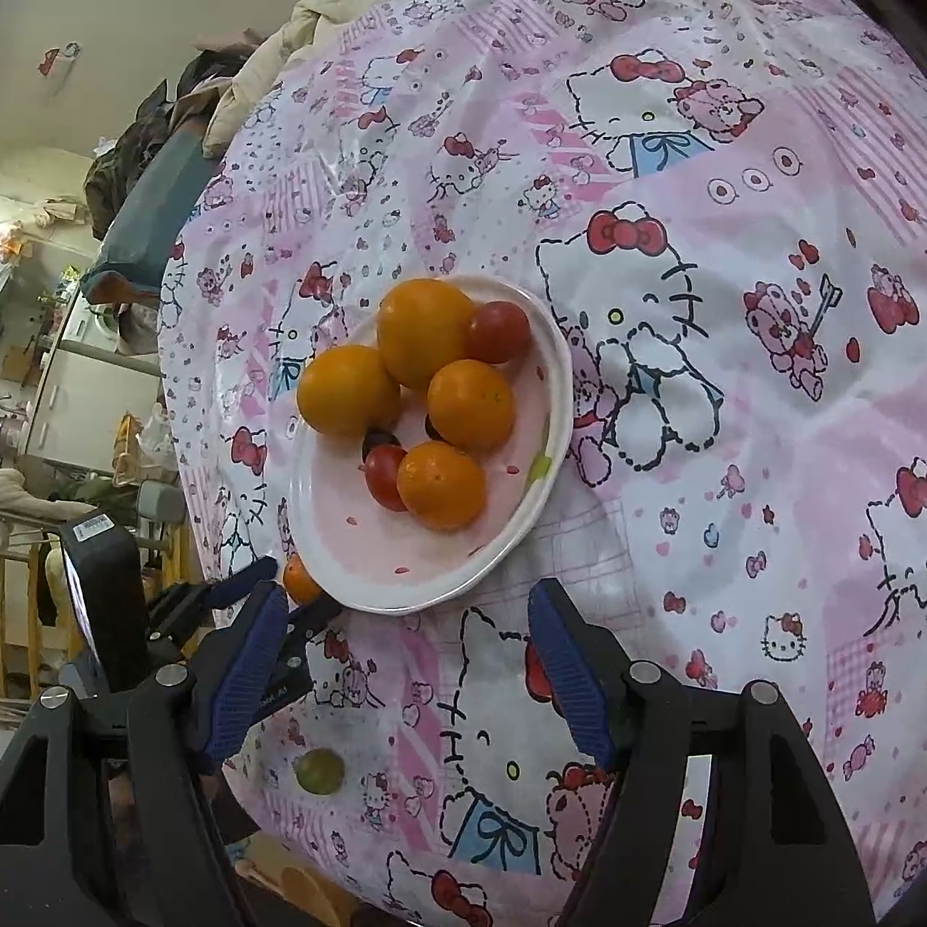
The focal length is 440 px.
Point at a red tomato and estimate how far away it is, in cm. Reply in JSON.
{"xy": [383, 461], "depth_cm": 23.7}
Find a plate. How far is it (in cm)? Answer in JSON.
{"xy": [379, 561], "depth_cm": 24.2}
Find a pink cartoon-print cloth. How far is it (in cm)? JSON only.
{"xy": [771, 533], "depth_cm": 12.0}
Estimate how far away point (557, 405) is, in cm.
18.1
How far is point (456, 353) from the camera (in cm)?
21.7
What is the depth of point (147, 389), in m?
2.341
